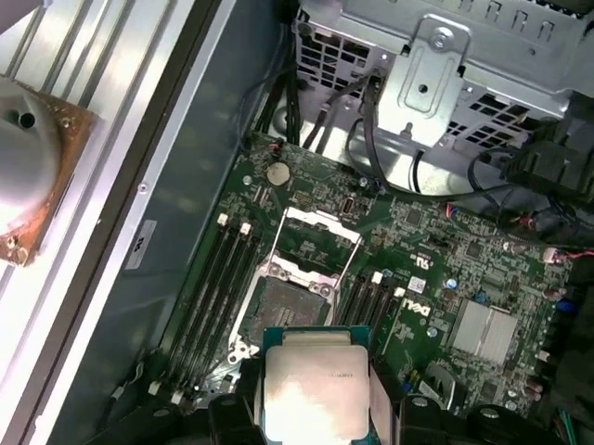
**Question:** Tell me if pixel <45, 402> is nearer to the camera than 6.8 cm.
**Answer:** No.

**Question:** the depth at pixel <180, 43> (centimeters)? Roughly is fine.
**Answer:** Around 18 cm.

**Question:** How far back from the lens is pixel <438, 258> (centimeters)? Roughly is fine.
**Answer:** Around 32 cm.

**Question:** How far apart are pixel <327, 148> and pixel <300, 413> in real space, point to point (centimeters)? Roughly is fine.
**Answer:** Around 24 cm.

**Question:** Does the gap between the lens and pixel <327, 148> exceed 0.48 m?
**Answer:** No.

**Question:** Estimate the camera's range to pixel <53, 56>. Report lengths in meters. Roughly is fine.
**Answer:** Around 0.36 m.

